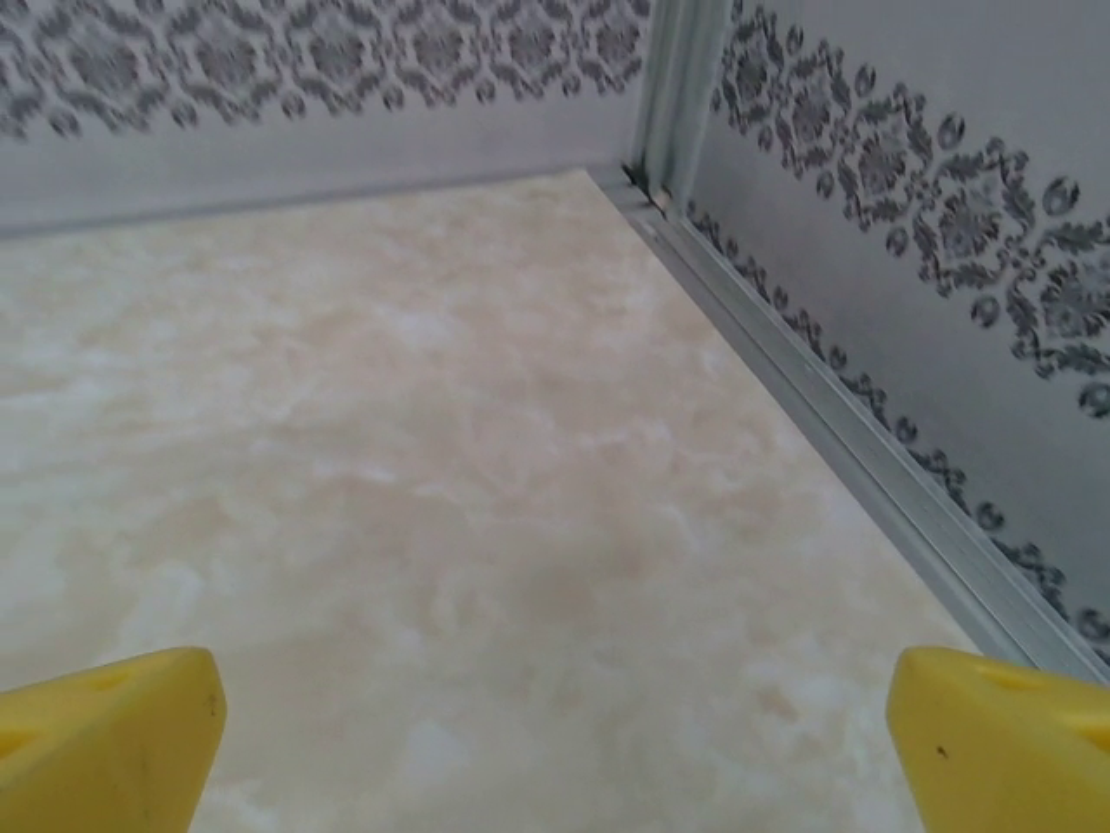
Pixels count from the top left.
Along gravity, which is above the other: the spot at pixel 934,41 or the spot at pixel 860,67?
Of the spot at pixel 934,41 and the spot at pixel 860,67, the spot at pixel 934,41 is higher.
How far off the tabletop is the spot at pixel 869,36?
Measured up from the tabletop, the spot at pixel 869,36 is at 123 mm.
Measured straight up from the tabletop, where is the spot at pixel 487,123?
Measured up from the tabletop, the spot at pixel 487,123 is at 24 mm.
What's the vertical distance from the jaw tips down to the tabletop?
To bring its tips level with the tabletop, the hand must descend 123 mm.
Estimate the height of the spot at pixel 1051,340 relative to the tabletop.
The spot at pixel 1051,340 is 60 mm above the tabletop.
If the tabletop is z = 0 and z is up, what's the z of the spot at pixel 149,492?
Measured up from the tabletop, the spot at pixel 149,492 is at 0 mm.
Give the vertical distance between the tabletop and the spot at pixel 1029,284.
Relative to the tabletop, the height of the spot at pixel 1029,284 is 73 mm.
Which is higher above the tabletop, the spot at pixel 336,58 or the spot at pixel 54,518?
The one that's higher is the spot at pixel 336,58.
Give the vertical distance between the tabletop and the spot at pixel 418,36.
The spot at pixel 418,36 is 77 mm above the tabletop.
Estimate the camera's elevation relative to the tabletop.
The lens's height over the tabletop is 214 mm.
